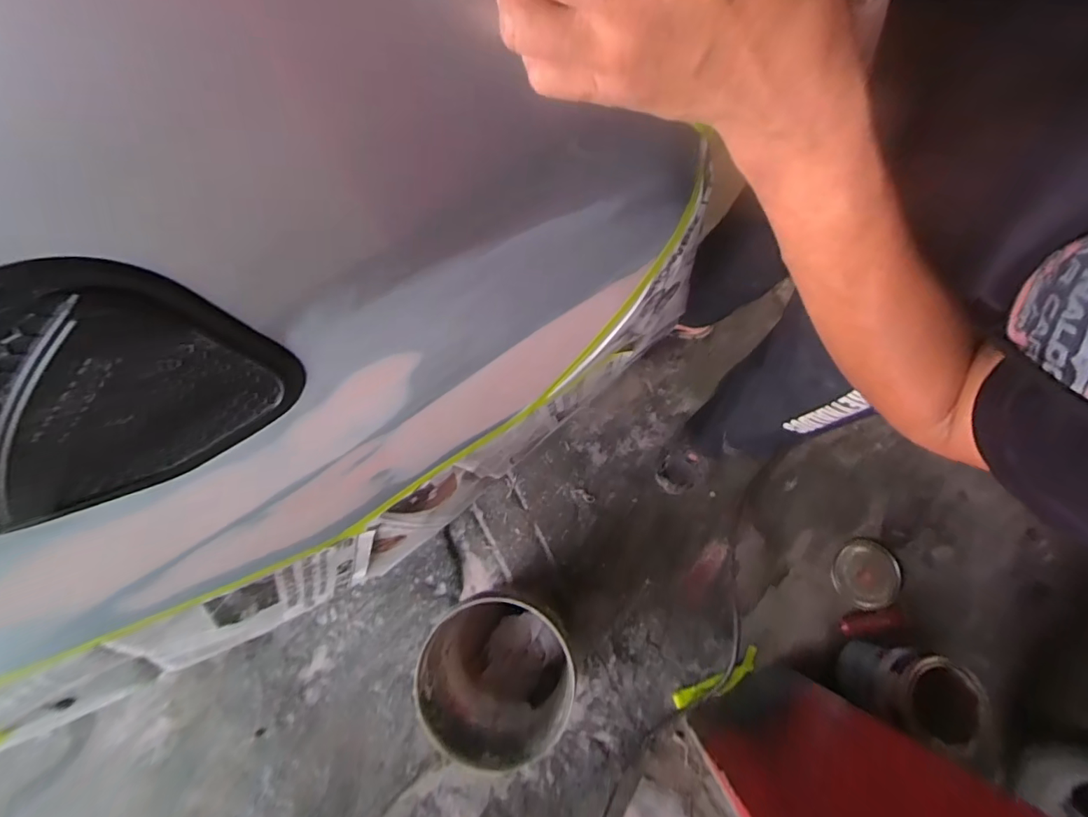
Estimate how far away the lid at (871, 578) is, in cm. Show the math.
Opposite edges: (866, 538), (866, 610)
Actual span ≈ 17.2 cm
Apparent span = 610 - 538 = 72 px
Focal length ≈ 480 px
Distance = focal length * actual span / apparent span = 480 * 17.2 / 72 = 114.7 cm
